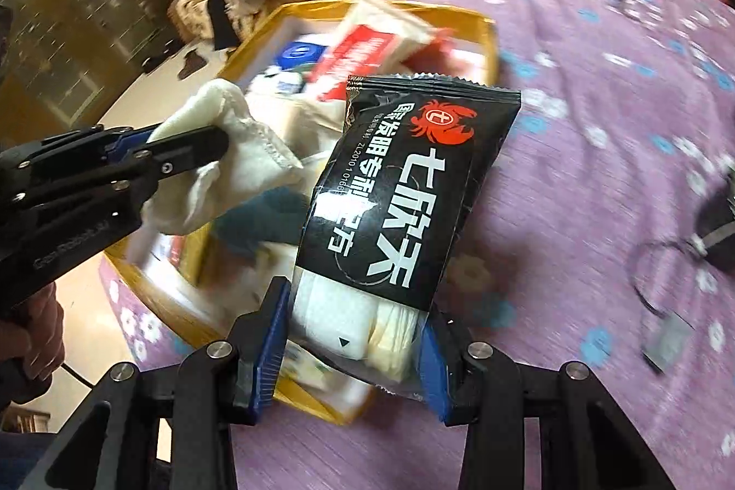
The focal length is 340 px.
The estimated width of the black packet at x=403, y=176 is 5 centimetres.
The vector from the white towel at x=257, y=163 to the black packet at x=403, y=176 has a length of 9 centimetres.
